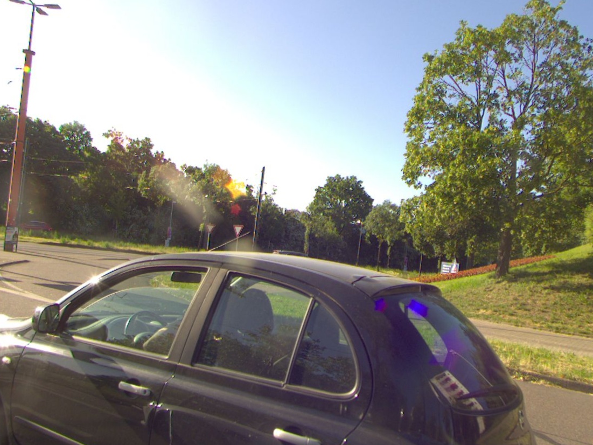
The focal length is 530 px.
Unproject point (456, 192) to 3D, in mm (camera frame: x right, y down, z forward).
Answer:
(5772, -1041, 19185)

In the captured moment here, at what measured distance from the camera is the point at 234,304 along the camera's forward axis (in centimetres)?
255

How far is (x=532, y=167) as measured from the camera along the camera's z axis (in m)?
18.4

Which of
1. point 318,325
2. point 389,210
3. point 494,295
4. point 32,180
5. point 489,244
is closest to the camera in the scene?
point 318,325

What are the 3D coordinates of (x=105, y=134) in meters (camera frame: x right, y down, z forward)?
(-26.16, -11.58, 74.51)

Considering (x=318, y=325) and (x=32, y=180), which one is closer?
(x=318, y=325)

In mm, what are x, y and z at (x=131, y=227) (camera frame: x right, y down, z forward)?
(-22067, 716, 71758)

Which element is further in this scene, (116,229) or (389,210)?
(116,229)

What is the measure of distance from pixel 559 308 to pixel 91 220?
62694 mm

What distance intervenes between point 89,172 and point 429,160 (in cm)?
6786

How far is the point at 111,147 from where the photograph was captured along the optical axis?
239ft

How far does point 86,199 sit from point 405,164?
57.4m

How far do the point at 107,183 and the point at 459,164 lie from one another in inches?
2427

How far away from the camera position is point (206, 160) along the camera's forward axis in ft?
148

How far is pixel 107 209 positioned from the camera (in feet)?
243

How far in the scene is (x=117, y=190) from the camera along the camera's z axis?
73944 mm

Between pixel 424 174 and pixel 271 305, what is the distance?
22897mm

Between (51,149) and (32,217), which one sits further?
(32,217)

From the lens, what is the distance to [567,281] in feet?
66.5

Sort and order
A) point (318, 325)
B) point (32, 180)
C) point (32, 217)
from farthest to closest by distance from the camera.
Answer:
point (32, 217) → point (32, 180) → point (318, 325)

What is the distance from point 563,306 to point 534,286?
2.60m

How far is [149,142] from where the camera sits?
77.2m

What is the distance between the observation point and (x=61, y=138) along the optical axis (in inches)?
2662
